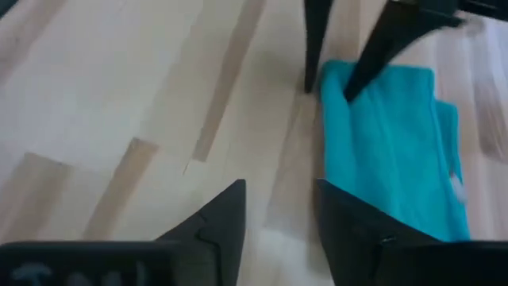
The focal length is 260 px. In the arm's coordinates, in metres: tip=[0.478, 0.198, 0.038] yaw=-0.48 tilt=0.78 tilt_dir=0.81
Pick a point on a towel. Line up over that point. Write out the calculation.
Towel: at (397, 150)
Spot straight below the gripper: (248, 205)
Error right in the picture: about 0.115 m
Error up in the picture: about 0.045 m
Picture right, in the arm's axes = (cos(yaw), sin(yaw)) = (cos(-0.48), sin(-0.48)) = (0.887, -0.462)
Picture up, in the arm's axes = (-sin(yaw), cos(yaw)) = (0.462, 0.887)
Move = error right * picture right + error up * picture up = 0.115 * (0.887, -0.462) + 0.045 * (0.462, 0.887) = (0.123, -0.013) m
Goal = tip + move = (0.478, 0.198) + (0.123, -0.013) = (0.601, 0.185) m
Distance to move = sqrt(0.123^2 + (-0.013)^2) = 0.124 m
Lined up to begin with (within 0.02 m)? 0.124 >= 0.02, so no
